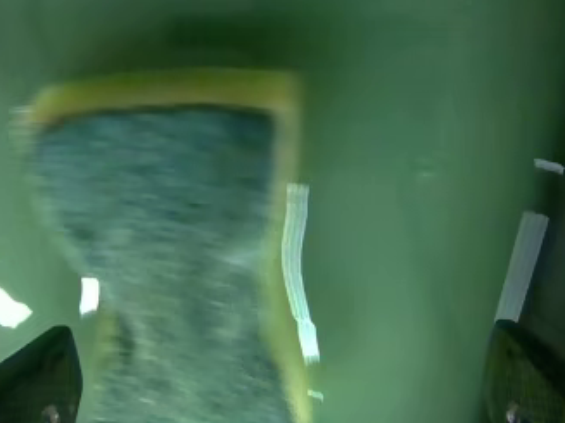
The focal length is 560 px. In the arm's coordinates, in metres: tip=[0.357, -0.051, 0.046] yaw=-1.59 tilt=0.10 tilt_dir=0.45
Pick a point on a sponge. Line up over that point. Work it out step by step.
Sponge: pixel (165, 154)
Where the gripper would land: (291, 217)
Offset right in the picture: about -0.025 m
Offset up in the picture: about 0.027 m
Picture right, in the arm's axes = (cos(yaw), sin(yaw)) = (cos(-1.59), sin(-1.59)) = (-0.019, -1.000)
Picture up, in the arm's axes = (-sin(yaw), cos(yaw)) = (1.000, -0.019)
Move = offset right * picture right + offset up * picture up = -0.025 * (-0.019, -1.000) + 0.027 * (1.000, -0.019) = (0.027, 0.024) m
New position = tip + move = (0.357, -0.051) + (0.027, 0.024) = (0.384, -0.027) m
Distance to move = sqrt(0.027^2 + 0.024^2) = 0.036 m
Lined up already (within 0.02 m)? 0.036 >= 0.02, so no
